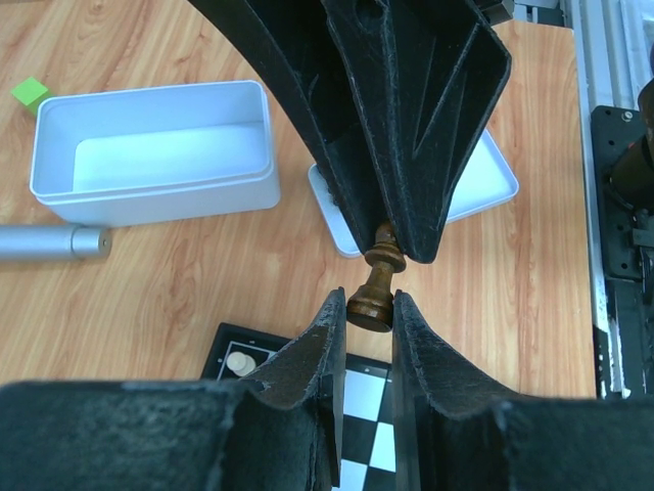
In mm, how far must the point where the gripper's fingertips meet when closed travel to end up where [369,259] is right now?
15

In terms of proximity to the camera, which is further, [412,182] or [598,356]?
[598,356]

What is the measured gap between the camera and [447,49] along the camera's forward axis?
14.3 cm

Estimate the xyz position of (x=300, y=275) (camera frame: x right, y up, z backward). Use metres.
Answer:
(-0.022, -0.027, -0.400)

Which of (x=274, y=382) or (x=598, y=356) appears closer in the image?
(x=274, y=382)

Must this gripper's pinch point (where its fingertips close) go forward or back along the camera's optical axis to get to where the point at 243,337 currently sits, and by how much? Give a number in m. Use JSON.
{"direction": "forward", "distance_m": 0.217}

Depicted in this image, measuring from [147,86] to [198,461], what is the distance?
1.700 feet

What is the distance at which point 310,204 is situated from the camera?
0.427 metres

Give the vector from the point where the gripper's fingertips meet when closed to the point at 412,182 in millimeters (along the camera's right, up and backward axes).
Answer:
(12, 39, 9)

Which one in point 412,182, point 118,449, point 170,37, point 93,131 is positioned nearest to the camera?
point 118,449

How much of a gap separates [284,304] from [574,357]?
0.259 meters

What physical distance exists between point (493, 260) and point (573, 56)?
28.9cm

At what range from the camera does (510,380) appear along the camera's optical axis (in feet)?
1.180

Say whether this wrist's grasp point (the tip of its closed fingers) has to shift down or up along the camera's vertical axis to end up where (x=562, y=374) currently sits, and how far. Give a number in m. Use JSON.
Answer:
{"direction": "down", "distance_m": 0.093}

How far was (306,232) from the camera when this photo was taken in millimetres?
416

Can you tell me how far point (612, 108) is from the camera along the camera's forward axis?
17.85 inches

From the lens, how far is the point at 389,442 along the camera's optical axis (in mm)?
330

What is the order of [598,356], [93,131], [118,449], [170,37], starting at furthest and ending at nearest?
[170,37], [93,131], [598,356], [118,449]

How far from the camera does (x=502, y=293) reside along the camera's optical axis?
388 mm

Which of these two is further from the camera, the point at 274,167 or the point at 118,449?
the point at 274,167

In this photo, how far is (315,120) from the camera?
14.8 centimetres

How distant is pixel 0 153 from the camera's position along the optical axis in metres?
0.455

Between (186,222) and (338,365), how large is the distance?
0.363 m

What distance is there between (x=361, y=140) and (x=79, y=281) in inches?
13.36

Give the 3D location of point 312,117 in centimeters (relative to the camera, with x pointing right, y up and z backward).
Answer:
(-0.5, 4.2, -14.7)

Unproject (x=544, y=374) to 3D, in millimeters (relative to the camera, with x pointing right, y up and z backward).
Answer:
(187, -111, -360)

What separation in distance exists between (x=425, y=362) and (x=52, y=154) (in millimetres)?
422
